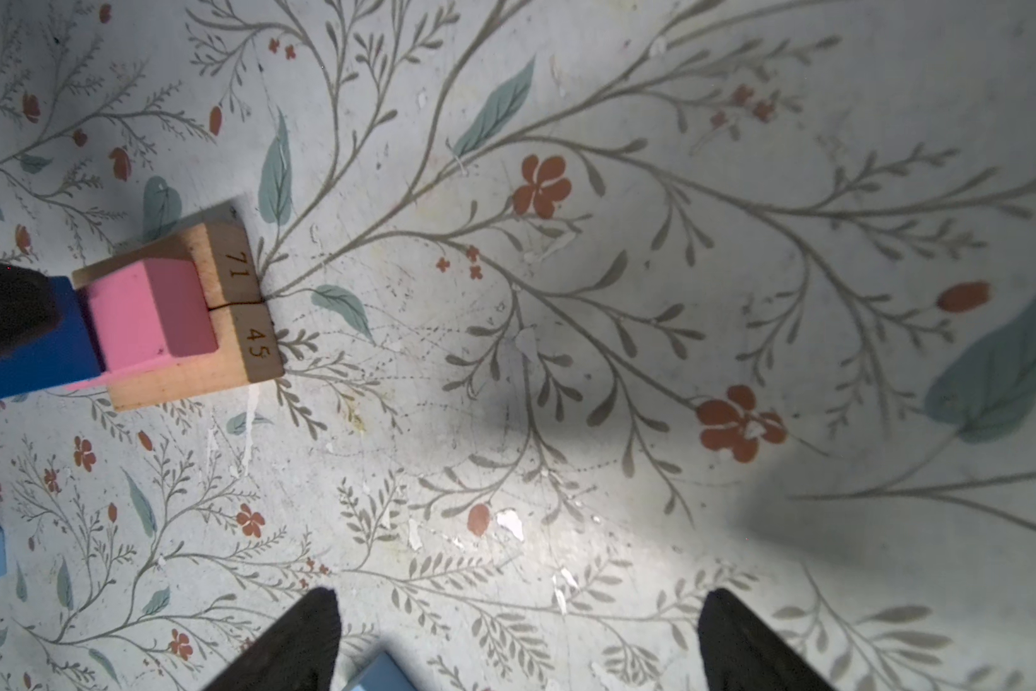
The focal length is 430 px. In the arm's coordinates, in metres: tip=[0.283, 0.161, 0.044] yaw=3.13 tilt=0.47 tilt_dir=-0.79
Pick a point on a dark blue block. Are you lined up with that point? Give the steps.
Dark blue block: at (56, 361)
Spot straight below the gripper: (556, 533)
Error right in the picture ≈ -0.144 m
Error up in the picture ≈ 0.048 m
Picture right, in the arm's axes = (cos(yaw), sin(yaw)) = (cos(3.13), sin(3.13)) = (-1.000, 0.012)
Picture up, in the arm's axes = (-sin(yaw), cos(yaw)) = (-0.012, -1.000)
Move = error right × picture right + error up × picture up = -0.144 × (-1.000, 0.012) + 0.048 × (-0.012, -1.000) = (0.143, -0.050) m
New position = tip + move = (0.283, 0.161) + (0.143, -0.050) = (0.426, 0.111) m
Distance to move = √(0.143² + (-0.050)²) = 0.151 m
Lined up (within 0.02 m)? 0.151 ≥ 0.02, so no
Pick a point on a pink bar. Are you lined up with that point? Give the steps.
Pink bar: at (144, 306)
Spot straight below the gripper: (556, 533)
Error right in the picture ≈ -0.118 m
Error up in the picture ≈ 0.064 m
Picture right, in the arm's axes = (cos(yaw), sin(yaw)) = (cos(3.13), sin(3.13)) = (-1.000, 0.012)
Picture up, in the arm's axes = (-sin(yaw), cos(yaw)) = (-0.012, -1.000)
Move = error right × picture right + error up × picture up = -0.118 × (-1.000, 0.012) + 0.064 × (-0.012, -1.000) = (0.117, -0.065) m
New position = tip + move = (0.283, 0.161) + (0.117, -0.065) = (0.400, 0.096) m
Distance to move = √(0.117² + (-0.065)²) = 0.134 m
Lined up (within 0.02 m)? 0.134 ≥ 0.02, so no
